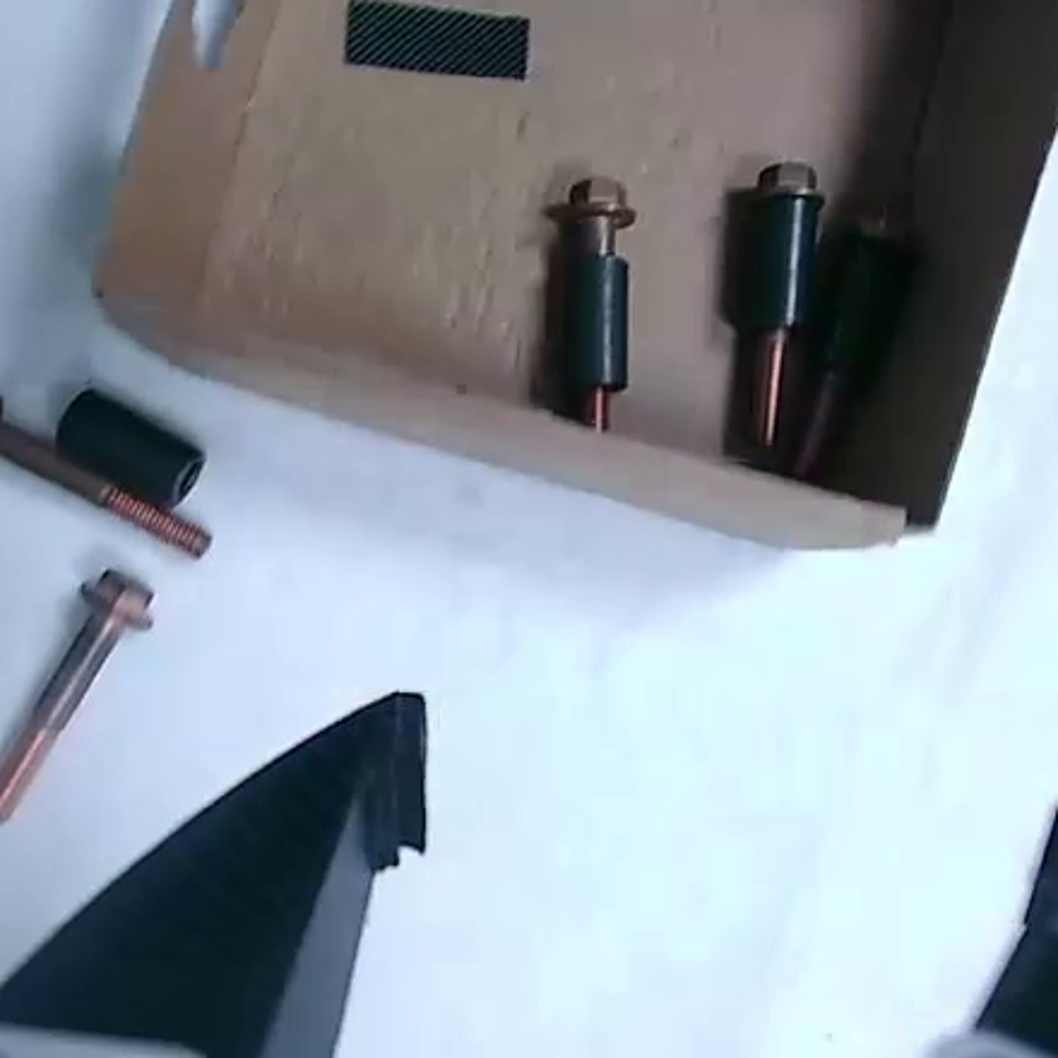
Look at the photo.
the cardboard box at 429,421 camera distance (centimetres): 26
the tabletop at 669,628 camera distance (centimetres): 30
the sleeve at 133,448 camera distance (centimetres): 28
